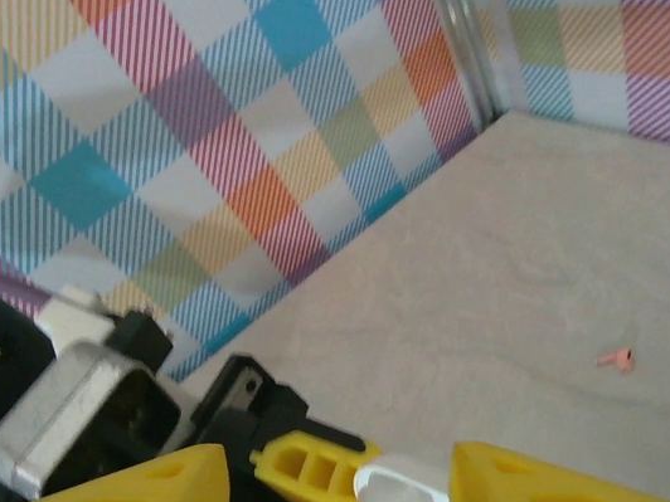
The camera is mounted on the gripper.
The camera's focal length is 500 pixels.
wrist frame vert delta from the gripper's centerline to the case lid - Down: 42 millimetres.
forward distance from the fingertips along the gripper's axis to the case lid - 32 millimetres.
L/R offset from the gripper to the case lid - Right: 20 millimetres.
